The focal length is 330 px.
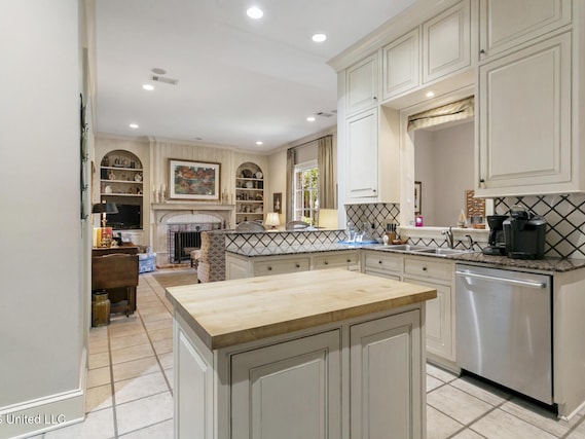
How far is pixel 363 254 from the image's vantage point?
329 cm

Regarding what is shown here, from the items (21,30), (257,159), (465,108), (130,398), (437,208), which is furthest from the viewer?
(257,159)

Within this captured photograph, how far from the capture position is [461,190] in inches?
202

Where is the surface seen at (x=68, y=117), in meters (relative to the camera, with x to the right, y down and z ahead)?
(-1.31, -0.60, 1.97)

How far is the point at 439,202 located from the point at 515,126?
3.36 meters

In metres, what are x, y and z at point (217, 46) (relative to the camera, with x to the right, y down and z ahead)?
(-0.81, -1.87, 3.57)

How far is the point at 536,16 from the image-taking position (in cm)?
212

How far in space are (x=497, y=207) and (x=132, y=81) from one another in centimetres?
472

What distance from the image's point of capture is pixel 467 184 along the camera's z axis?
198 inches

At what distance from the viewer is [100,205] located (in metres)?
4.38

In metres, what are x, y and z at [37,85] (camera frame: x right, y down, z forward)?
(-1.42, -0.75, 1.89)

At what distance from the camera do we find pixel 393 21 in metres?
3.03

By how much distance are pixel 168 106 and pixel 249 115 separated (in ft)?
4.61

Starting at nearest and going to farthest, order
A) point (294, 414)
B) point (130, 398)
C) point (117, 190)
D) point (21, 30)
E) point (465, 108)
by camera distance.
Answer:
point (294, 414) → point (21, 30) → point (130, 398) → point (465, 108) → point (117, 190)

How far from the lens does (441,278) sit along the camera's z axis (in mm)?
2528

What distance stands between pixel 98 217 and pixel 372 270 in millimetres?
6716

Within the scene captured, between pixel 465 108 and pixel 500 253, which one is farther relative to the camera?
pixel 465 108

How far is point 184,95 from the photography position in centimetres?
512

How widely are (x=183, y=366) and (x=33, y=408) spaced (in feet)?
4.30

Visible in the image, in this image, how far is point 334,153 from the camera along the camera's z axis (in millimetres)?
6900

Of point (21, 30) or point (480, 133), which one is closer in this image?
point (21, 30)

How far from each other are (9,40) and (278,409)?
2291 millimetres

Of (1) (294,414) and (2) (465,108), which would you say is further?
(2) (465,108)
